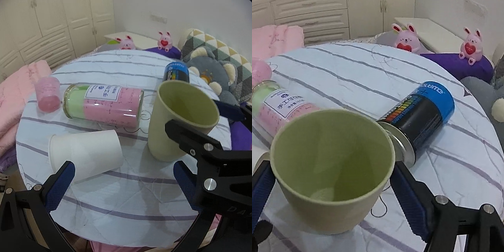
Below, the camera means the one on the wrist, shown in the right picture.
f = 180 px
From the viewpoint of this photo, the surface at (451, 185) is 20.0 centimetres away.
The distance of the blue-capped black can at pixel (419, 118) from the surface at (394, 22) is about 204.2 centimetres.
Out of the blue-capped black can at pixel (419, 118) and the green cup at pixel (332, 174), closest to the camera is the green cup.
